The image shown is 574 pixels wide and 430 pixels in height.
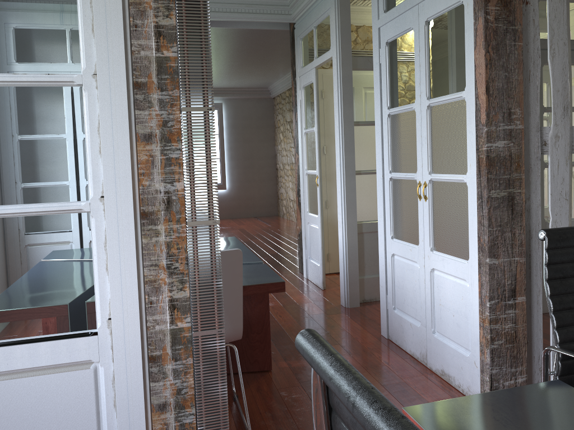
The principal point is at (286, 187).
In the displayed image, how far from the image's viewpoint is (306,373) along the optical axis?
118 inches

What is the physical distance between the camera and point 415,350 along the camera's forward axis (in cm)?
316

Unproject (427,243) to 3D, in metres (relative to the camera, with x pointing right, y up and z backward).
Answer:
(0.84, -0.33, -2.94)

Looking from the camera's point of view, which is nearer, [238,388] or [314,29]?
[238,388]

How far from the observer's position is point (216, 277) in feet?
5.80

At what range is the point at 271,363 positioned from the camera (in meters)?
3.06

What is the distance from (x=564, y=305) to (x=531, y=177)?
23.6 inches

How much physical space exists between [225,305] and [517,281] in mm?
1236

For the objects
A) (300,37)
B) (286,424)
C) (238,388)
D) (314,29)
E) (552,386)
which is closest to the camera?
(552,386)

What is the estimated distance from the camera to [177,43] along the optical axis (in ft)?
5.88

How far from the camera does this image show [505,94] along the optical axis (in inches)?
77.5

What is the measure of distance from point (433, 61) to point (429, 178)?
2.18 ft

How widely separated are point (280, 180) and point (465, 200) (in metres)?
8.96

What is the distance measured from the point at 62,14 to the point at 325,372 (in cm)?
153

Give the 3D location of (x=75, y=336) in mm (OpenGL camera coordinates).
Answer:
(-727, -514, -1705)

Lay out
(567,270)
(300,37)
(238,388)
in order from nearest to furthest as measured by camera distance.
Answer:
(567,270), (238,388), (300,37)

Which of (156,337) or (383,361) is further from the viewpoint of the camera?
(383,361)

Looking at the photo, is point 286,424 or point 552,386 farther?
point 286,424

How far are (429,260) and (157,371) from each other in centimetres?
177

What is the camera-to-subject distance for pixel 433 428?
102 centimetres

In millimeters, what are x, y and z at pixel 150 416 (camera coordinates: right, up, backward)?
(-489, -824, -1779)

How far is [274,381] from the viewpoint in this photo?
115 inches

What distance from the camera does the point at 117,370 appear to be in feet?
5.68
